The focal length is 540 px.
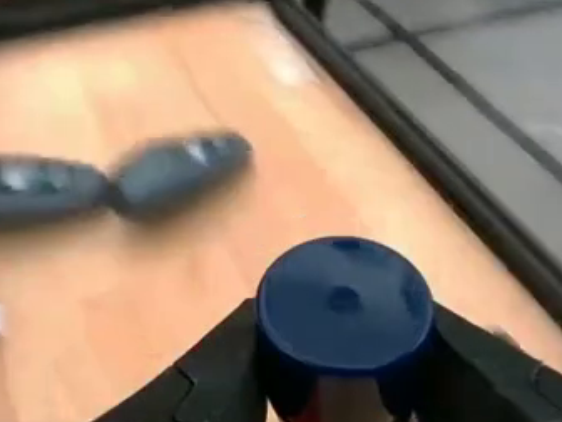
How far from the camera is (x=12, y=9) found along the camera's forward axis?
0.499 metres

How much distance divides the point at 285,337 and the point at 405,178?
337 millimetres

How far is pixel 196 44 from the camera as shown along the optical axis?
505mm

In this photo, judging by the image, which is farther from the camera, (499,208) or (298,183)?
(298,183)

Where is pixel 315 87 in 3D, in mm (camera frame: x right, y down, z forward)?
(30, -106, 469)

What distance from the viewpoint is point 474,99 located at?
1963mm

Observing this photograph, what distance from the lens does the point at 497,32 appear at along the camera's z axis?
230.4 centimetres

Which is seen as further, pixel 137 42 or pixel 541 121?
pixel 541 121

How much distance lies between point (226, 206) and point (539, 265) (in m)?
0.205

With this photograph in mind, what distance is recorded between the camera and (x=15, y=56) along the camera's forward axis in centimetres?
47.6

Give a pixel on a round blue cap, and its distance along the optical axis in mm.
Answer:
[342, 325], 78 mm

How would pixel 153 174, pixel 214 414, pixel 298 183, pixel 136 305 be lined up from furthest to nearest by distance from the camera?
pixel 298 183 > pixel 153 174 > pixel 136 305 > pixel 214 414

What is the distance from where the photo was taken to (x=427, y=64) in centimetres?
210.9

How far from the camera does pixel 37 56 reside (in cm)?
47.8

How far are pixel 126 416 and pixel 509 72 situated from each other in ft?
7.574

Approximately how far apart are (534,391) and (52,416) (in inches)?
10.34

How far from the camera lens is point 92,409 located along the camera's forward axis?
27.1 centimetres

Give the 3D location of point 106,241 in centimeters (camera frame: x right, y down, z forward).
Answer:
(-11.2, 2.0, 34.5)
